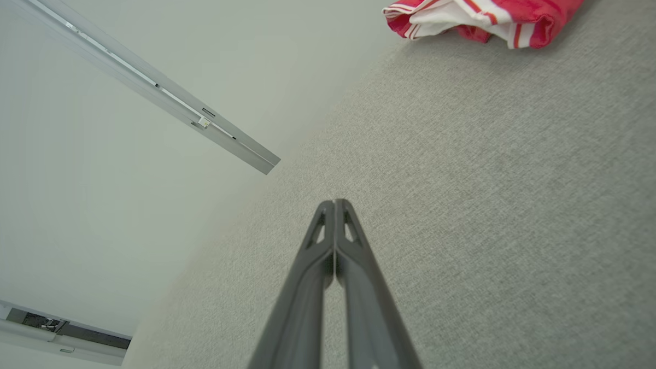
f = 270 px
Looking at this photo, what's the depth of point <245, 19>?
[a] 632 mm
[b] 370 mm
[a]
What's the camera's distance to point <176, 56>?
[a] 2161 mm
[b] 644 mm
[c] 1180 mm
[b]
Out of point <40, 223> and point <611, 106>, which is closer in?
[a] point <611, 106>
[b] point <40, 223>
[a]
From this vantage point, how far off is point <624, 217>?
[a] 28 mm
[b] 73 mm
[c] 46 mm
[d] 117 mm
[d]
which one closer to camera, point <189, 183> or point <517, 241>?
[a] point <189, 183>
[b] point <517, 241>
[b]
What's the length of the vector from point <611, 106> to point <624, 217>?
[a] 45 mm
[b] 66 mm
[c] 31 mm
[d] 21 mm
[b]
